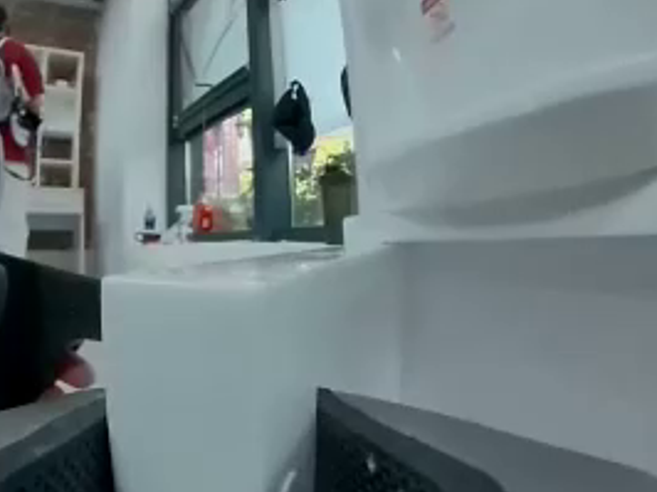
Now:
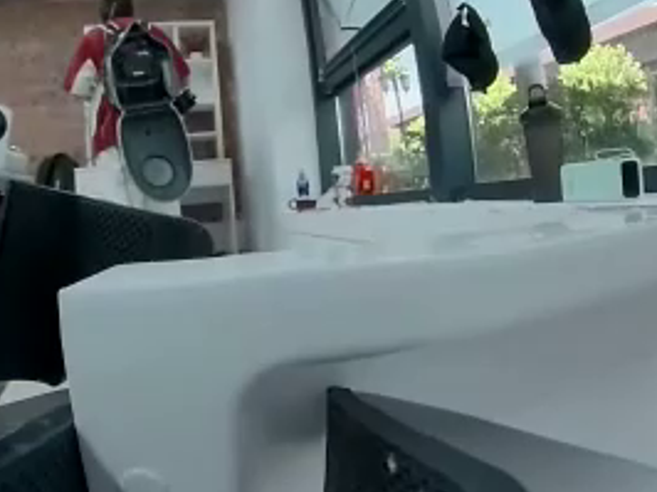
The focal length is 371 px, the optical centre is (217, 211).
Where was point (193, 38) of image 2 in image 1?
[62, 66]
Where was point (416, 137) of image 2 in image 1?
[250, 185]
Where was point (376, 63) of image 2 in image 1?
[224, 117]
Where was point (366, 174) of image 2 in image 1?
[206, 214]
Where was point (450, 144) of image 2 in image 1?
[272, 195]
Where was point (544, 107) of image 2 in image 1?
[338, 172]
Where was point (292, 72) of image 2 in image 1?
[151, 114]
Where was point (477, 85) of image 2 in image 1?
[297, 148]
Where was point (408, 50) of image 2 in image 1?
[247, 112]
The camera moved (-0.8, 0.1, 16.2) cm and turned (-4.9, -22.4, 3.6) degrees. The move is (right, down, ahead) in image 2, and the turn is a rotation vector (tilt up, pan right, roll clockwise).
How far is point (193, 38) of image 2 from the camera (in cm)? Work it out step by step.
Match in image 1: (62, 66)
Lens distortion: too large to triangulate
Depth ≈ 275.8 cm
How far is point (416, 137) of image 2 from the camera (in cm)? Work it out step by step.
Match in image 1: (250, 185)
Lens distortion: too large to triangulate
Depth ≈ 127.0 cm
